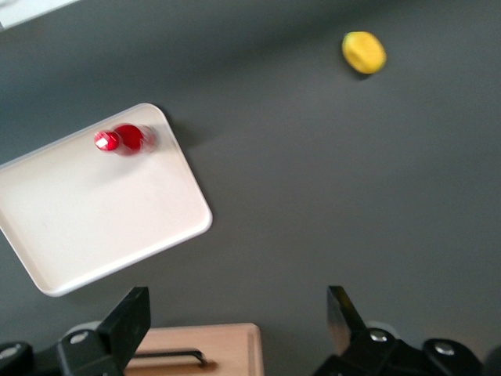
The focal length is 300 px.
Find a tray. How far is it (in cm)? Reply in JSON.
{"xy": [102, 211], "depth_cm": 57.8}
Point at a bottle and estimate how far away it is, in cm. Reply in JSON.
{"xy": [125, 140], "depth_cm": 43.0}
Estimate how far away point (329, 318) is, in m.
0.127
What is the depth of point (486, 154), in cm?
62.6
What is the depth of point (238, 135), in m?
0.579
